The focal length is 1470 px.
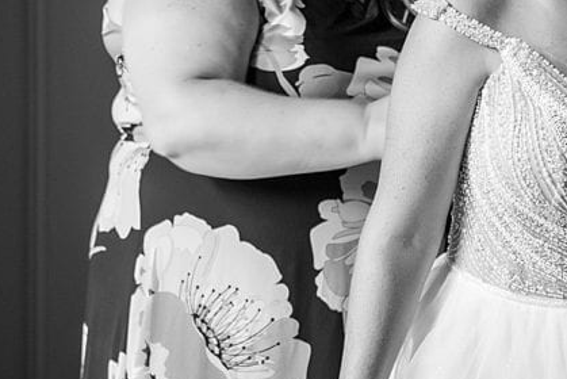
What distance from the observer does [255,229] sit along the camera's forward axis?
6.36 ft

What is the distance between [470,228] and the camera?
164 cm

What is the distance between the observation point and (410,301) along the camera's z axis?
1593mm

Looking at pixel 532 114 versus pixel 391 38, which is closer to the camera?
pixel 532 114

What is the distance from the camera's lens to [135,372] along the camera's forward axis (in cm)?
199

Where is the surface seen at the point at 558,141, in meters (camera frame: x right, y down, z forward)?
(0.28, -0.05, 1.51)

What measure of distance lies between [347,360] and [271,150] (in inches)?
13.5

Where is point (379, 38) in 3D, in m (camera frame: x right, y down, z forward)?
(0.13, -0.20, 1.97)

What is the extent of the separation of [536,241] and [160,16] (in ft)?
1.89

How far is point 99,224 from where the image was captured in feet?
6.88

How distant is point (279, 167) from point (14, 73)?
1.63 meters

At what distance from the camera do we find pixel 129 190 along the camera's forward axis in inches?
79.6

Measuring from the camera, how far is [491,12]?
5.04ft

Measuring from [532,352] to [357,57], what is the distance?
1.69 feet

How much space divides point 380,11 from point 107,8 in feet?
1.27

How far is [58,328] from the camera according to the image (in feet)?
11.3

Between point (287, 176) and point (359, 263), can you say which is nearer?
point (359, 263)

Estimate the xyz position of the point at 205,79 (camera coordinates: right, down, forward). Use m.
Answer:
(-0.10, -0.14, 1.85)

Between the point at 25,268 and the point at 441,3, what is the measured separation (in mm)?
2084

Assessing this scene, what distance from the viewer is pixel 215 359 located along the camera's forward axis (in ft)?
6.41

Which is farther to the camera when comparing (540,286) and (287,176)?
(287,176)
